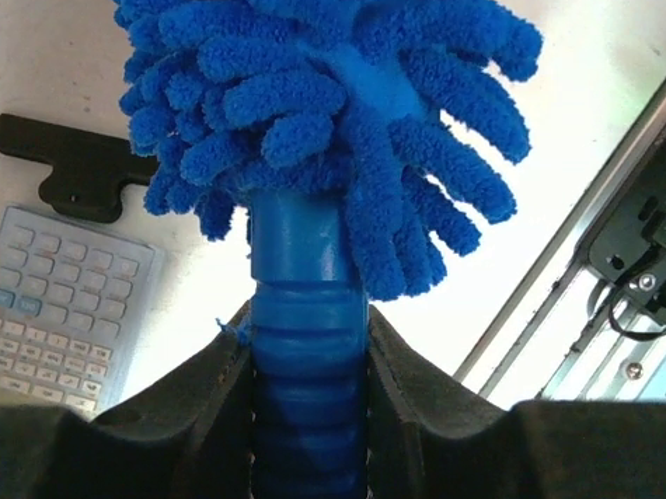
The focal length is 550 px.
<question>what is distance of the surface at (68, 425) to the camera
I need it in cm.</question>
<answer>That's 3.8 centimeters.</answer>
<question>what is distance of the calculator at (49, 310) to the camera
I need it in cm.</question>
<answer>That's 26.2 centimeters.</answer>
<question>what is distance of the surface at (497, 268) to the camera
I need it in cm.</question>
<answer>That's 30.7 centimeters.</answer>
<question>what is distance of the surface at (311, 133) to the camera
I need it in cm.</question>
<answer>That's 9.9 centimeters.</answer>
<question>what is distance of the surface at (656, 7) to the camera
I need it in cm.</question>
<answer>That's 31.7 centimeters.</answer>
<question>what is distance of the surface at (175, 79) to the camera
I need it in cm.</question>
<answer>That's 10.4 centimeters.</answer>
